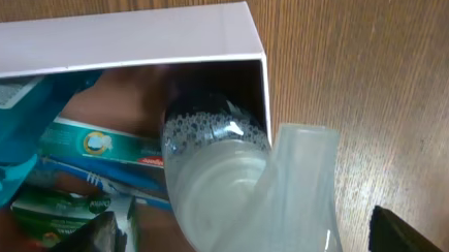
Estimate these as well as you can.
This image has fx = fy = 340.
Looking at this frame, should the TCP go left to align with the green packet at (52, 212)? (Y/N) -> Y
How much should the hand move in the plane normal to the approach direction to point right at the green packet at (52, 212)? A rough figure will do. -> left 0.13 metres; down 0.10 metres
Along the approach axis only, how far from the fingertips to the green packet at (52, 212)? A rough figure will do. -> approx. 0.12 metres
